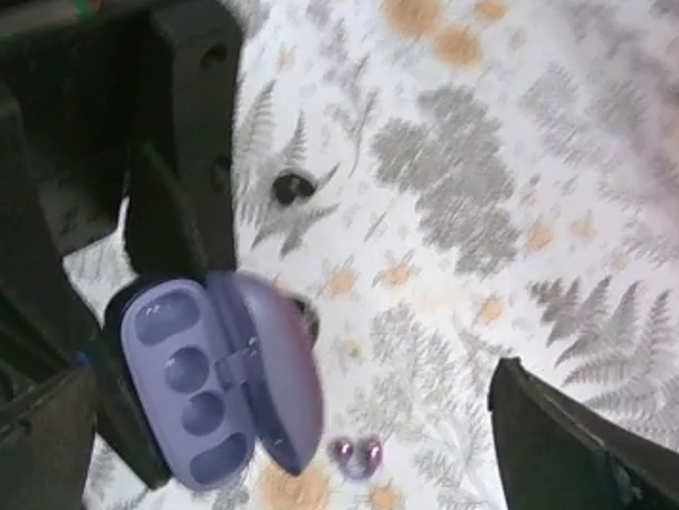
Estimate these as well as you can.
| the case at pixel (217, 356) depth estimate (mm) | 207 |
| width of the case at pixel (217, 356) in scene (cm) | 5 |
